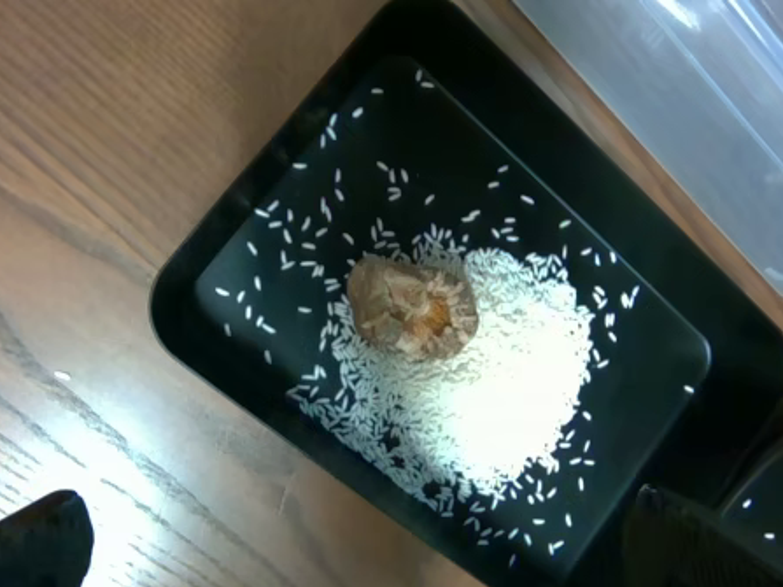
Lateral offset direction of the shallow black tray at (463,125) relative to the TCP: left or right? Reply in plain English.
It's right for the shallow black tray.
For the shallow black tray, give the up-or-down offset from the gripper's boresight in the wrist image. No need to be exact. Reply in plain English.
Moving 3 centimeters up aligns it.
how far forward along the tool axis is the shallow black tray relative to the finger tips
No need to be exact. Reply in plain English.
Roughly 22 centimeters ahead of the tips.
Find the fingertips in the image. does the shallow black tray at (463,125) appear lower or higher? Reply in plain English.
In the image, the shallow black tray at (463,125) appears higher than the fingertips.
